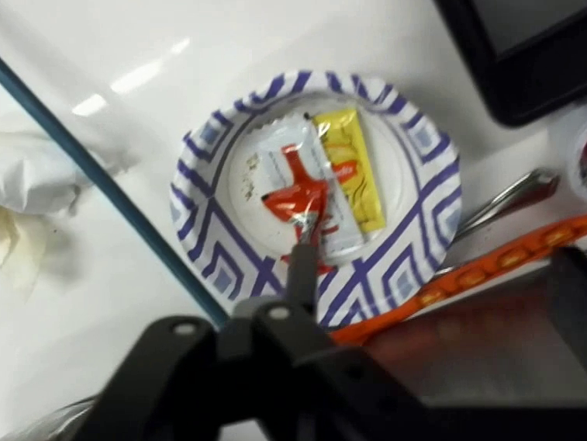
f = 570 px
Input: Which of the two, pixel (554,352) or pixel (410,414), is further from the camera?
Output: pixel (554,352)
Input: Depth of pixel (357,304) from the viewer, in inches?
Output: 13 inches
Input: From the viewpoint of this shot, is pixel (488,43) under 6 inches away? Yes or no?
Output: no
Input: What's the spatial distance between pixel (557,140) and pixel (378,162), in inches?
Output: 4 inches
